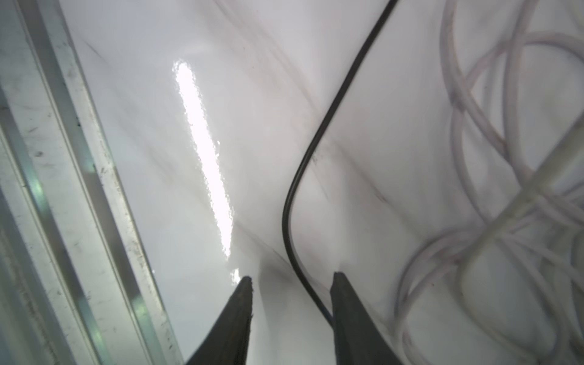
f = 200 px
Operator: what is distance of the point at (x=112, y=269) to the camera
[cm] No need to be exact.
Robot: 11
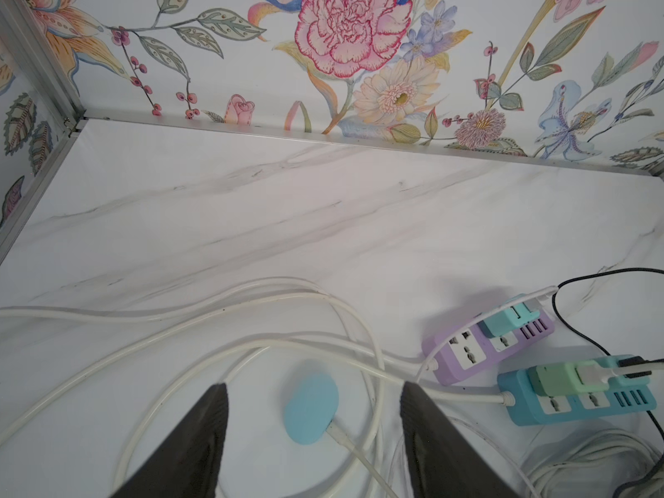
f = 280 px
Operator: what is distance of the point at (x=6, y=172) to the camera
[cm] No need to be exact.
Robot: 36
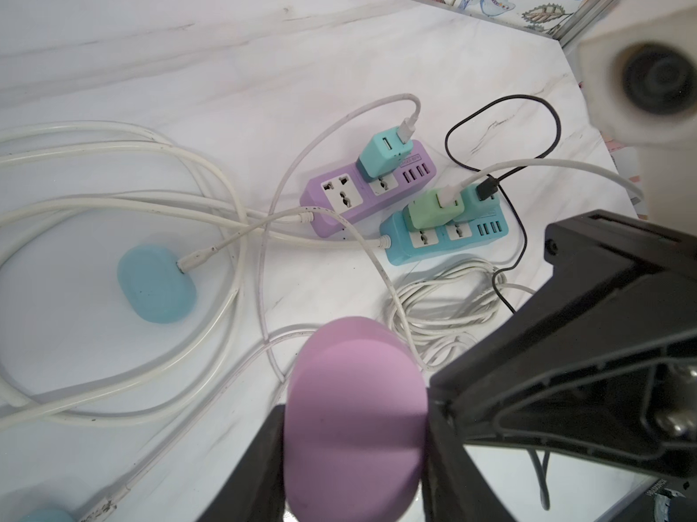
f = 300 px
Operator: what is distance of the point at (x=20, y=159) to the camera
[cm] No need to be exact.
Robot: 23
